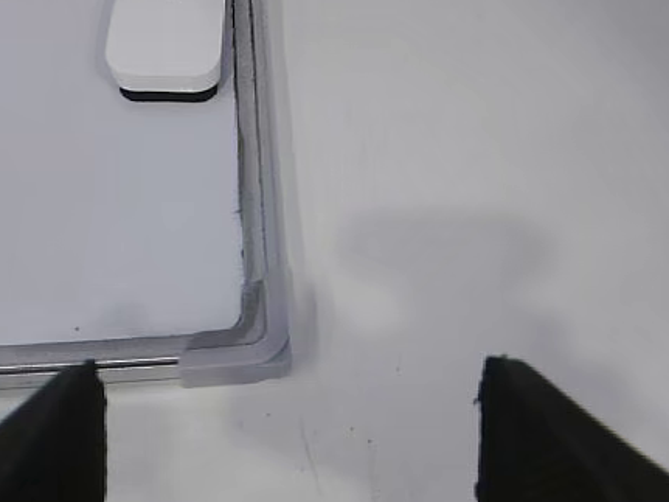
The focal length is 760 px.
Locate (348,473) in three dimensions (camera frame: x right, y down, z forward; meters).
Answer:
(0.006, 0.091, 0.313)

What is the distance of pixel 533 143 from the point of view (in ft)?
1.377

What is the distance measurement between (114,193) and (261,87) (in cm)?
10.7

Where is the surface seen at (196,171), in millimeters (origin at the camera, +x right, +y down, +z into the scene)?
(-72, -41, 391)

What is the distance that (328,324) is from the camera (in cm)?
35.1

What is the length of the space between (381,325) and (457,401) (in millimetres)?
48

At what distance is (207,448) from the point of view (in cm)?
31.5

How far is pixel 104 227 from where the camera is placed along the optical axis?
36.8 centimetres

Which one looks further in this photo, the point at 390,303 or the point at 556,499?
the point at 390,303

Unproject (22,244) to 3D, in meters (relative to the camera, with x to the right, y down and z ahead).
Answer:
(-0.150, -0.003, 0.362)

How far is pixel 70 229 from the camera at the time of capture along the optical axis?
36.7 centimetres

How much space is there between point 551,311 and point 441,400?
0.071 meters

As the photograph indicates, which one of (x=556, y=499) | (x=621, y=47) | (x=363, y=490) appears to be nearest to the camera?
(x=556, y=499)

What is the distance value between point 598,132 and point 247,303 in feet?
0.725

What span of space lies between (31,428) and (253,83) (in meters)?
0.358

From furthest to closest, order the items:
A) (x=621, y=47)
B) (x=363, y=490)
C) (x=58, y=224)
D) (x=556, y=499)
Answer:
(x=621, y=47) → (x=58, y=224) → (x=363, y=490) → (x=556, y=499)

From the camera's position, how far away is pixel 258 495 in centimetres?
30.6

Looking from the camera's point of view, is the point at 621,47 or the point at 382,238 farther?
the point at 621,47

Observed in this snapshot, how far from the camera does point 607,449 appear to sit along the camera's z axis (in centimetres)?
9.0

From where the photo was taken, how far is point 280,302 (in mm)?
343

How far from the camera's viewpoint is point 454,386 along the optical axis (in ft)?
1.105

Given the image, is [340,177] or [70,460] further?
[340,177]

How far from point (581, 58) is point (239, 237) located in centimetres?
23.8
